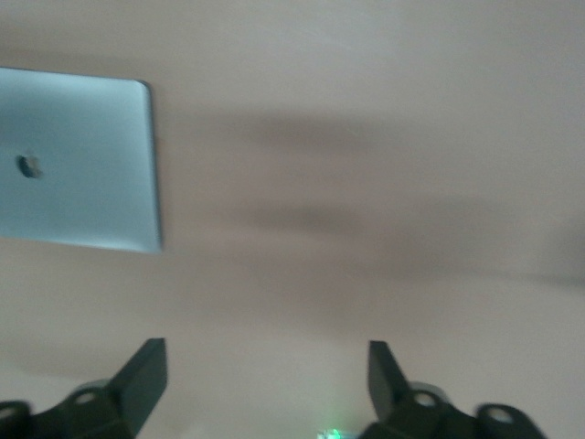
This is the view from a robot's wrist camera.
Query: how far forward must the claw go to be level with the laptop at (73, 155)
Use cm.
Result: 26.7 cm.
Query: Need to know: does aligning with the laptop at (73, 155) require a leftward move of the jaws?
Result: Yes.
